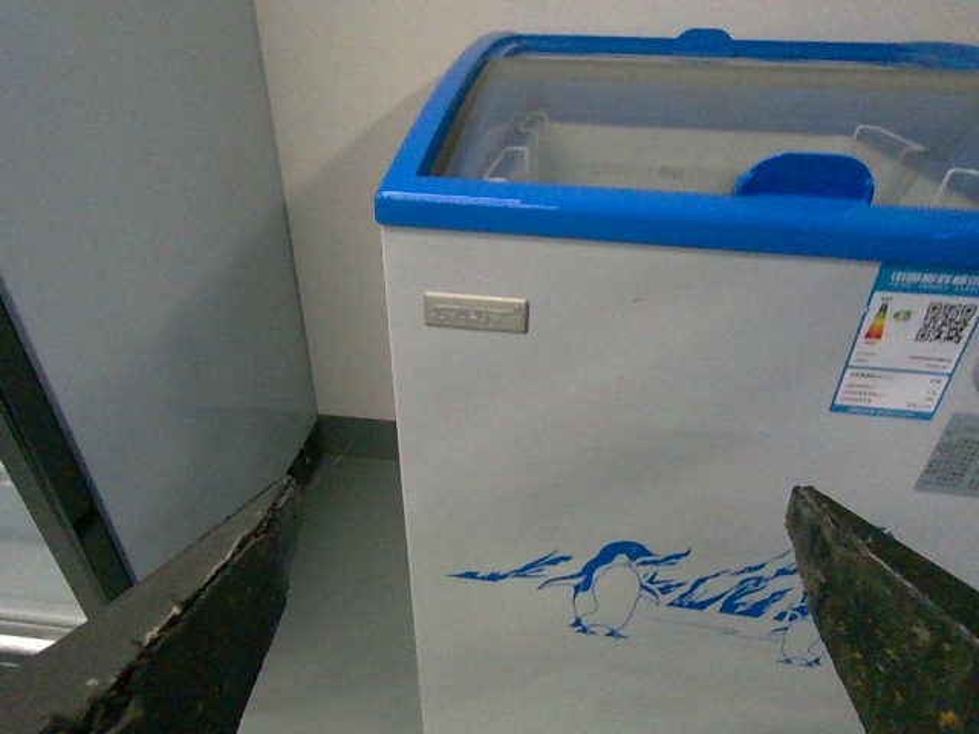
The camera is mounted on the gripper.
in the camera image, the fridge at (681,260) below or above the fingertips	Above
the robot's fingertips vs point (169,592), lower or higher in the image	Higher
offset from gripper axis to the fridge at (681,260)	Right by 4.2in / down by 2.1in
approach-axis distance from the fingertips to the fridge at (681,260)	10.6in
